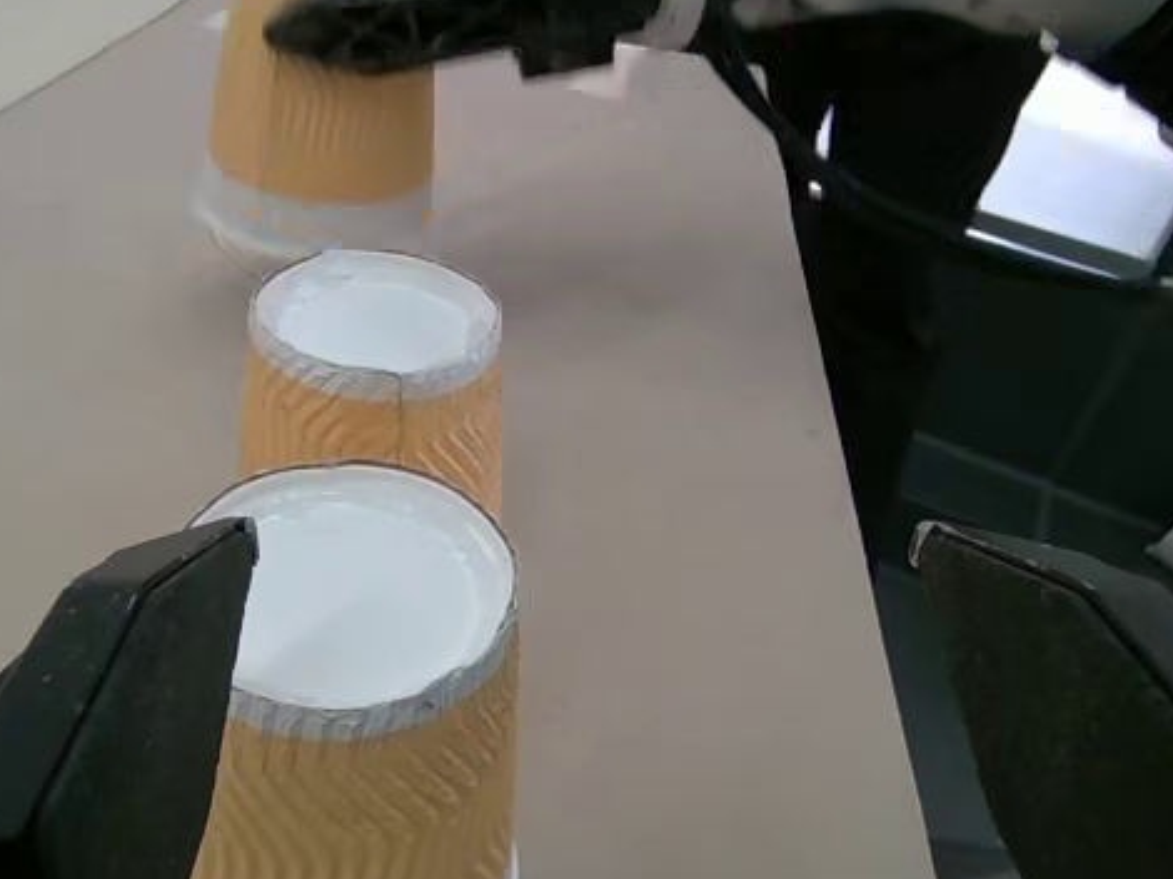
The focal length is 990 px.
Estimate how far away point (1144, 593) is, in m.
0.077
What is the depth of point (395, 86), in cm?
29.4
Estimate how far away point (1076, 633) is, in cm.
7.7
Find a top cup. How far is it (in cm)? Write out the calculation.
Position in the image: (320, 153)
Endpoints: (217, 75), (433, 99)
Size in the image = √((433 − 217)² + (99 − 75)²) = 217 px
Physical size ≈ 6.7 cm
Depth = focal length × physical size / size in the image = 990 × 6.7 / 217 = 30.6 cm
